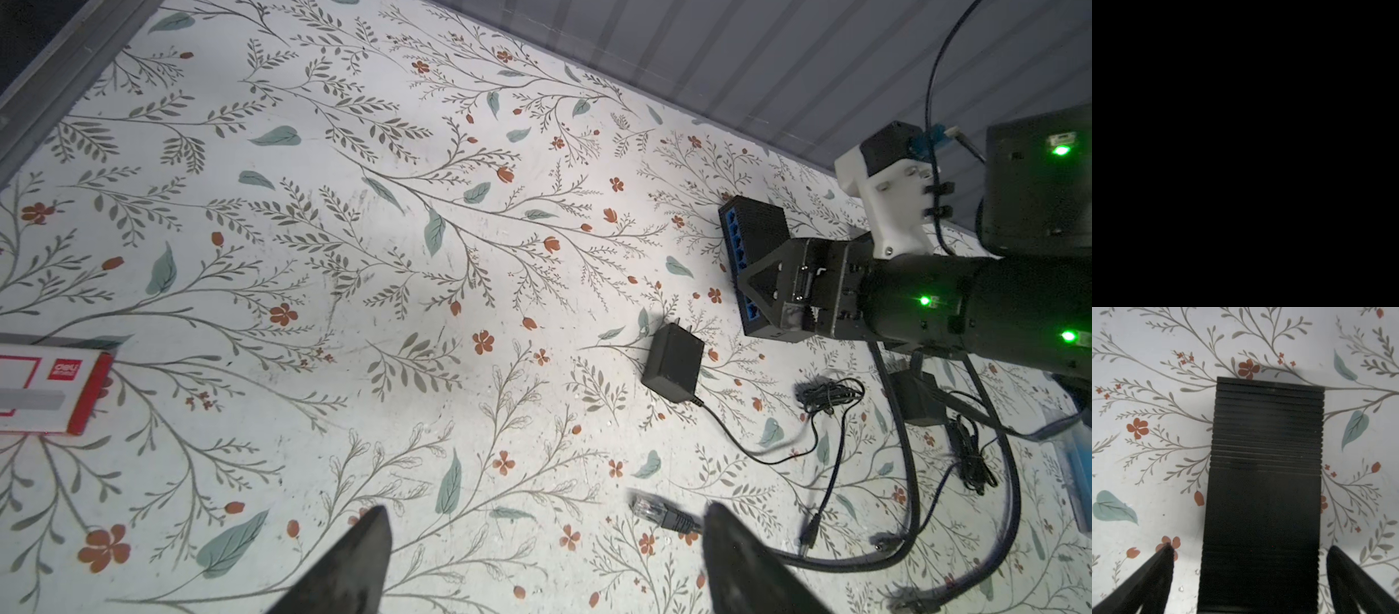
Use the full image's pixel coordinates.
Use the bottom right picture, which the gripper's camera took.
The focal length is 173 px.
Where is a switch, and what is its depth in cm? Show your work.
Location: (1267, 480)
Edge pixels: (1207, 495), (1320, 498)
Size in the image = √((1320 - 1207)² + (498 - 495)²) = 113 px
Real size ≈ 6.8 cm
Distance from the camera = focal length × real size / size in the image = 173 × 6.8 / 113 = 10.4 cm
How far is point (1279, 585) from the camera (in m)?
0.101
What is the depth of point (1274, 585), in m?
0.101
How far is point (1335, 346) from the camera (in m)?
0.136
